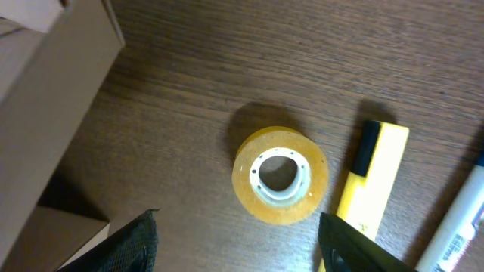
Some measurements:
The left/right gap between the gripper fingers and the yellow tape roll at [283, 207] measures 2.5 centimetres to the right.
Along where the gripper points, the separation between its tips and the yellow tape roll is 4.2 centimetres.
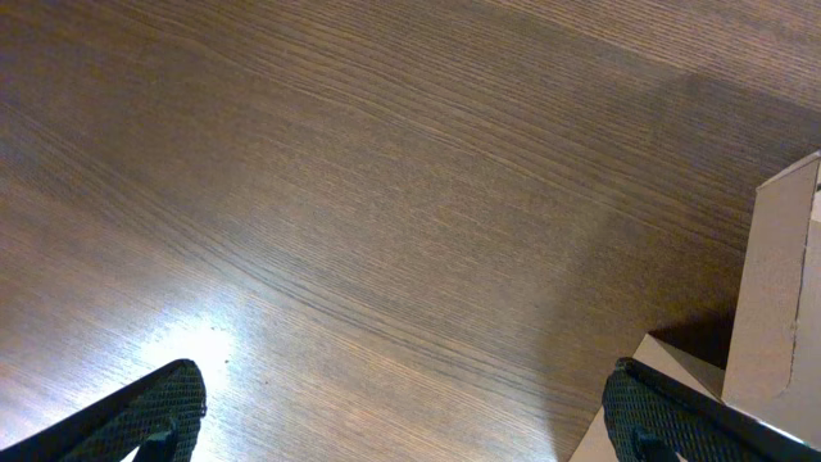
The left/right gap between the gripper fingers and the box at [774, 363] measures 16.6 centimetres to the right.
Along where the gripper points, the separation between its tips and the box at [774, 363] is 7.2 centimetres.
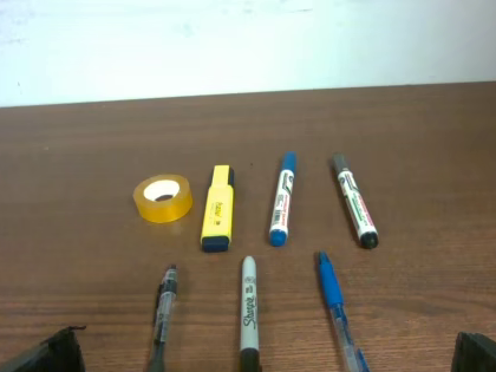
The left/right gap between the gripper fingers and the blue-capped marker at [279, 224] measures 0.5 centimetres to the right.
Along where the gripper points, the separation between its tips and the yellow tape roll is 28.0 centimetres.
